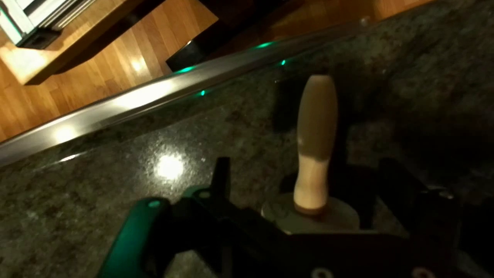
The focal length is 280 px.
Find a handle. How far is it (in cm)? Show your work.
Location: (318, 111)
Endpoints: (308, 213), (321, 75)
Size in pixels = √((321 − 308)² + (213 − 75)²) = 139 px
Actual size ≈ 8.6 cm
Depth = focal length × actual size / size in pixels = 280 × 8.6 / 139 = 17.3 cm
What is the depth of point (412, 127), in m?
0.196
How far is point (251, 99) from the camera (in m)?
0.205
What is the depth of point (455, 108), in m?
0.189
